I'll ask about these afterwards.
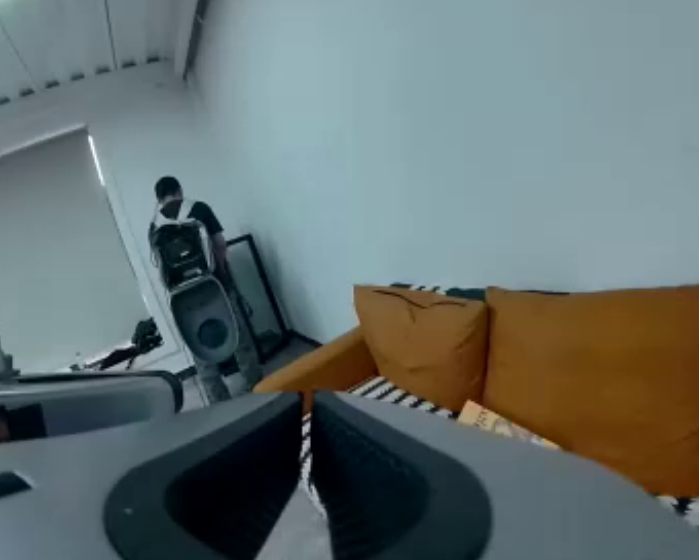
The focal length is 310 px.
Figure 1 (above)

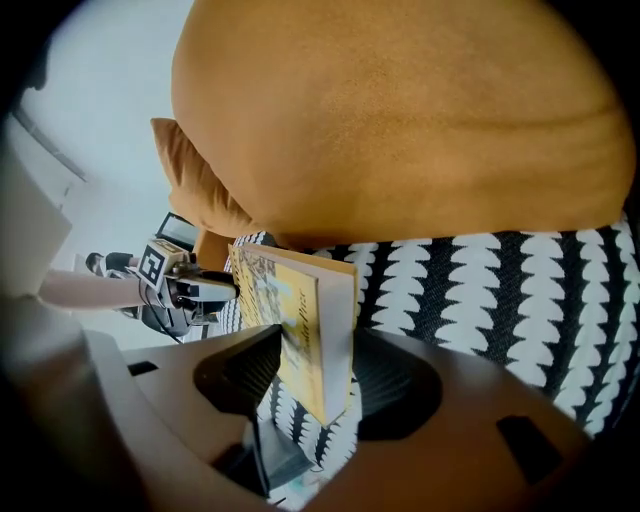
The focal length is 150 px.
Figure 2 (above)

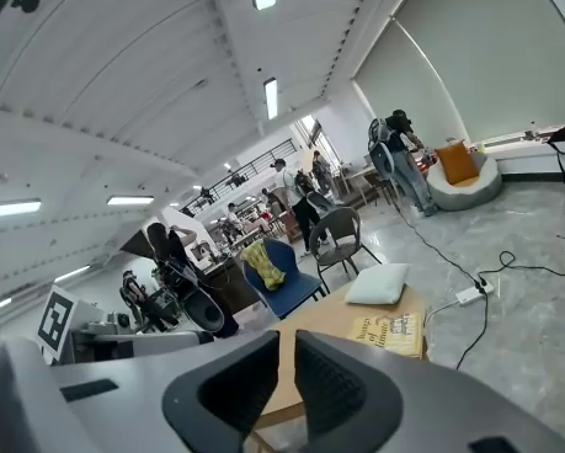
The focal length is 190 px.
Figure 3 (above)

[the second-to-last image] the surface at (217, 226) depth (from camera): 13 inches.
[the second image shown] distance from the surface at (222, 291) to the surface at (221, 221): 8 inches.
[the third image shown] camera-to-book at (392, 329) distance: 18 inches.
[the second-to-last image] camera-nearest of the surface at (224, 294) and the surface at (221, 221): The surface at (224, 294).
